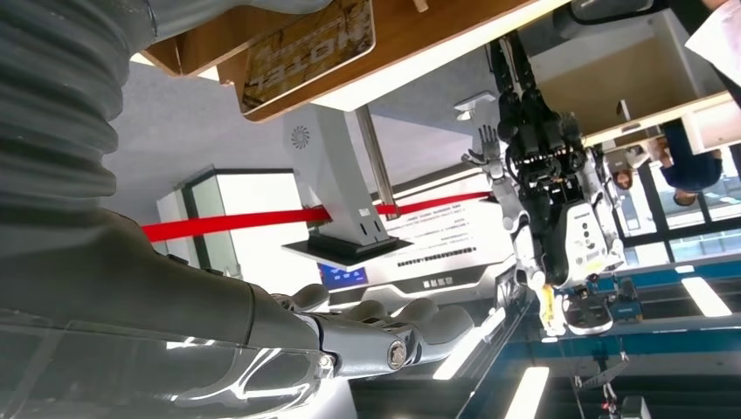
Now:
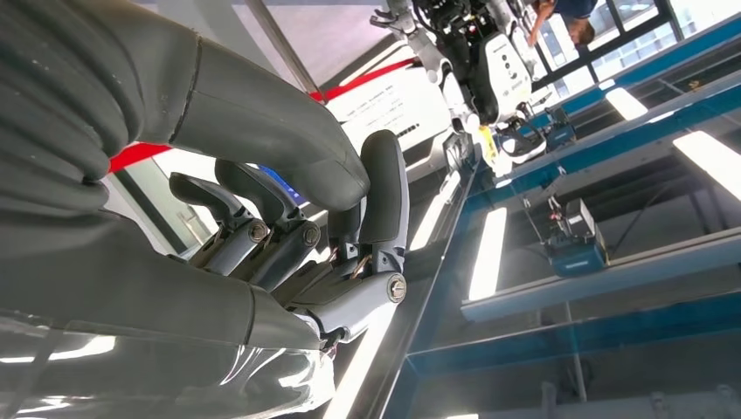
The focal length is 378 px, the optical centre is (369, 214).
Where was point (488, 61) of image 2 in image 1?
[568, 226]
